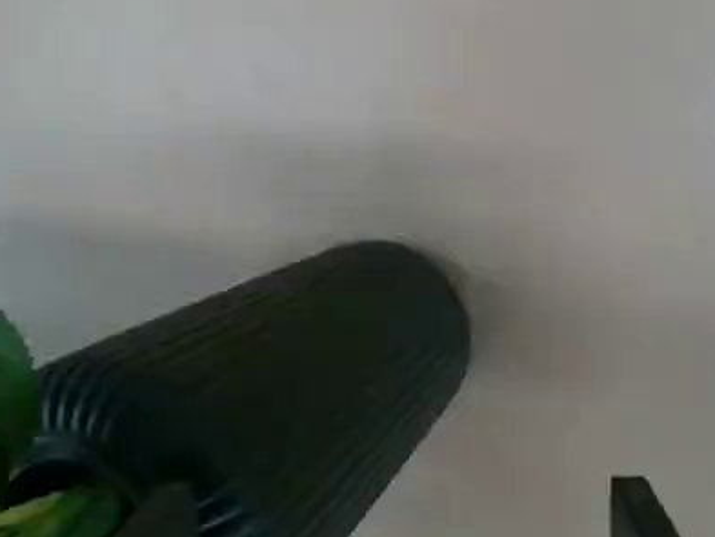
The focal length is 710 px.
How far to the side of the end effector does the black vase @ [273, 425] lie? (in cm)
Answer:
Something like 3.9 cm left.
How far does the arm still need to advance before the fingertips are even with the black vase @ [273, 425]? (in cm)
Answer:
Looks like 3.5 cm.
